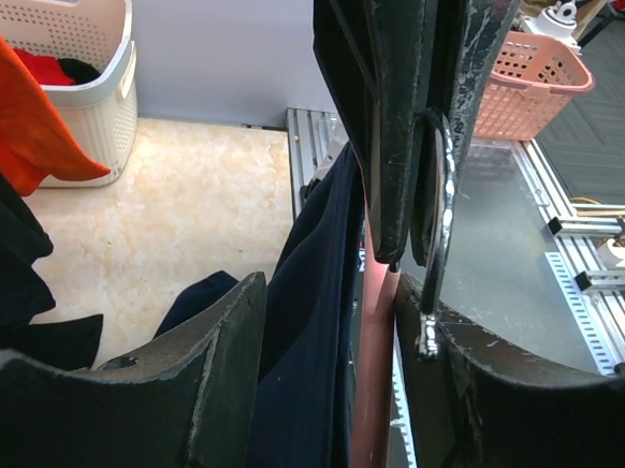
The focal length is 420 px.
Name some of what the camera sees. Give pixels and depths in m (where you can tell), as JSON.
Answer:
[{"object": "hook", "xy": [439, 219], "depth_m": 0.090}, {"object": "t-shirt", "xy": [313, 326]}, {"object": "hanger bar", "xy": [372, 380]}]

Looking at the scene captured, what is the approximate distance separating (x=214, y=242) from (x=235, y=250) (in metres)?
0.036

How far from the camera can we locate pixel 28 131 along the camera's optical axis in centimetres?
34.9

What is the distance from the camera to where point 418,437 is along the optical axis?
0.350 ft

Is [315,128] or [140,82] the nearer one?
[140,82]

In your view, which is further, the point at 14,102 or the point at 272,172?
the point at 272,172

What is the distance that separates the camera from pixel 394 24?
0.263ft

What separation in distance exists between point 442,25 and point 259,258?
59.0 centimetres

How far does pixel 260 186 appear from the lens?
29.25 inches

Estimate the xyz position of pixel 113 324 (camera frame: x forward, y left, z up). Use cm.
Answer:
(55.4, 25.9, -11.8)

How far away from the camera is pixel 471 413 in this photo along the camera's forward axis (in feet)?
0.215

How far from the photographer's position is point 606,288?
743mm

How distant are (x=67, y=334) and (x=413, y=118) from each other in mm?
566

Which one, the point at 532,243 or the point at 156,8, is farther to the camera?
the point at 532,243

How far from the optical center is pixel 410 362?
0.115m

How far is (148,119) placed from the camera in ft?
2.570

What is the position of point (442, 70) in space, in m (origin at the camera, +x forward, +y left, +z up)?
(0.084, -0.027, 0.034)

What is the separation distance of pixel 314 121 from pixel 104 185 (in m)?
0.416
